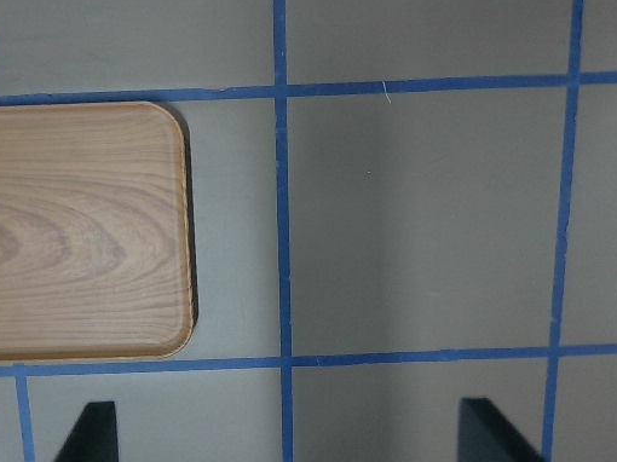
(1) What would it take, sideways and vertically, for the arm to point at the tray located at [21, 234] (cm)?
Solution: 20.2 to the left and 0.5 up
(2) How far ahead of your fingertips is the tray located at [21, 234], counting only the way the gripper faces (cm)?
Solution: 32.4
